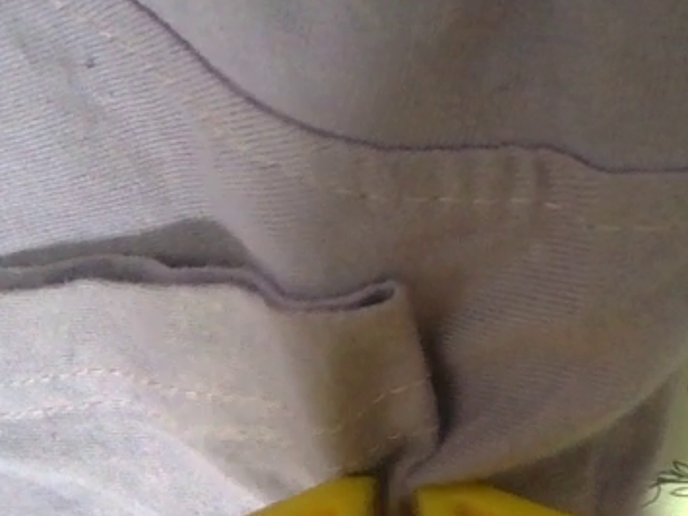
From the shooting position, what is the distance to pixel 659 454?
0.092m

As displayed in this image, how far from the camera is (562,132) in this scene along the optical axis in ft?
0.254

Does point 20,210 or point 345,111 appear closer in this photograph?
point 345,111

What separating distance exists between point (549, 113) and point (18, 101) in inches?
2.58

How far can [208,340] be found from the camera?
0.333ft

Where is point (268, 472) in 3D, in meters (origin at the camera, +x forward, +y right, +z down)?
(0.108, -0.010, 0.030)

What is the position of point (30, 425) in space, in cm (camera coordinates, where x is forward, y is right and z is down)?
(12.1, -4.8, 2.6)

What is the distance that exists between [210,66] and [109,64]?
1.4 centimetres

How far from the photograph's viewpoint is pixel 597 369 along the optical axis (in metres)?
0.085

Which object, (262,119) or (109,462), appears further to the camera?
(109,462)

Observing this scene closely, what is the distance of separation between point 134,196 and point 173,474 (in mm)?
45

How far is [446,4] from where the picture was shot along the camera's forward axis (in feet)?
0.238

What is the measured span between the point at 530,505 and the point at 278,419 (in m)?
0.036

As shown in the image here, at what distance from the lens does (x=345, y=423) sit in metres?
0.095

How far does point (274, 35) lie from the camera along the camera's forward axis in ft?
0.261

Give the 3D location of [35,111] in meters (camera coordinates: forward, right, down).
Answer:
(0.096, -0.039, -0.019)

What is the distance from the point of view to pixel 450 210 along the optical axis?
8.3 centimetres

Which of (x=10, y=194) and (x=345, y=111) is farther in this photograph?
(x=10, y=194)

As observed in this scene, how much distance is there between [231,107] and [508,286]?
3.7cm

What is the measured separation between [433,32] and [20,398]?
0.085m

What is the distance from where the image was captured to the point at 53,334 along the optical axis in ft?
0.361
